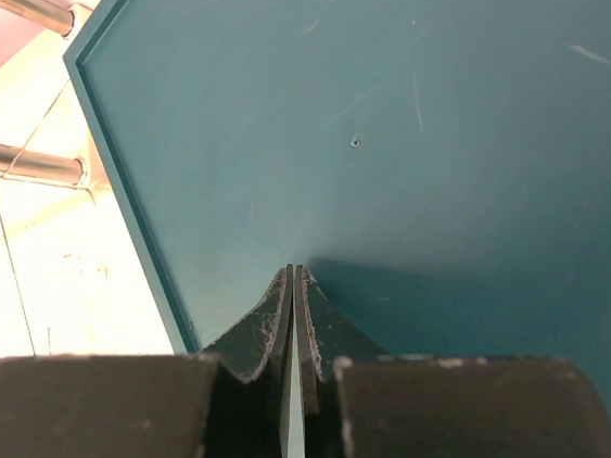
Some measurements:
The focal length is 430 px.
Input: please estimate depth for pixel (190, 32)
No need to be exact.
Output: 19 cm
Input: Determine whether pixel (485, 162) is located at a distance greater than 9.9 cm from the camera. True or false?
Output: True
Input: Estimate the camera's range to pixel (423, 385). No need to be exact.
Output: 3 cm
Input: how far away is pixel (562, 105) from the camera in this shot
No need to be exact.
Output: 11 cm
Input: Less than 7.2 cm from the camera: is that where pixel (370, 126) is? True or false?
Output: False
